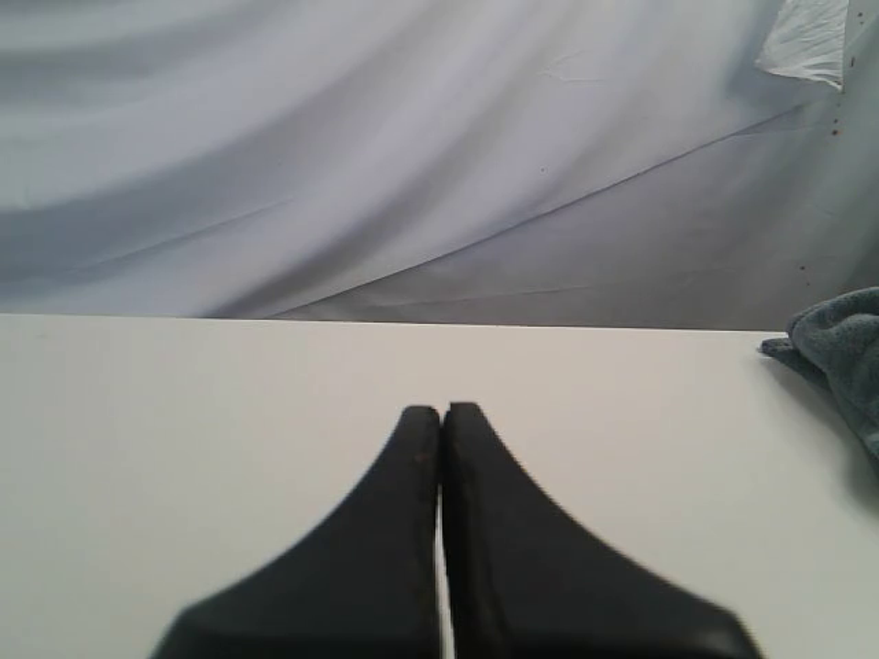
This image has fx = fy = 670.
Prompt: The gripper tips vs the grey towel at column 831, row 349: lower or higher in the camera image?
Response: lower

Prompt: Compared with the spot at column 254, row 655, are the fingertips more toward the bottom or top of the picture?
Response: top

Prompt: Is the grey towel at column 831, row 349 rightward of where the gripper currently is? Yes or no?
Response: yes

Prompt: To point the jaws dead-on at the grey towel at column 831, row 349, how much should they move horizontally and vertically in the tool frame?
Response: 19.8 cm to the right, 7.3 cm down

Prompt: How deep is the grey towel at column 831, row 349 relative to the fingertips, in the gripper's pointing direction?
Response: 21.4 cm

